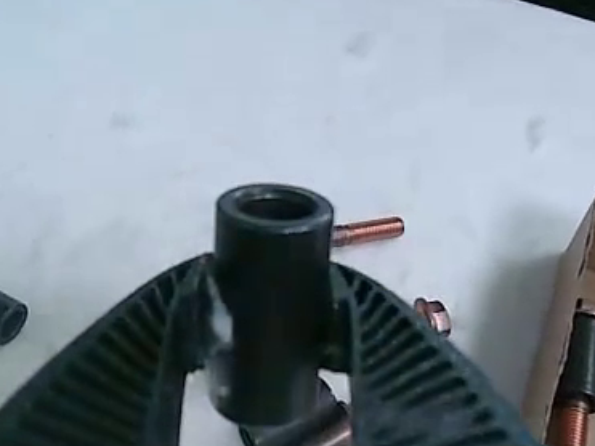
pixel (x=308, y=172) distance from lens - 13.9 in
farther target (pixel (x=416, y=417), pixel (x=424, y=247)) - Pixel (x=424, y=247)
measured depth of pixel (x=68, y=430) - 3.6 in
farther from viewpoint pixel (x=568, y=363) vs pixel (x=246, y=297) - Pixel (x=568, y=363)
3D dist pixel (x=424, y=247) to pixel (x=308, y=172) - 2.7 in
pixel (x=226, y=16) observed depth - 16.8 in
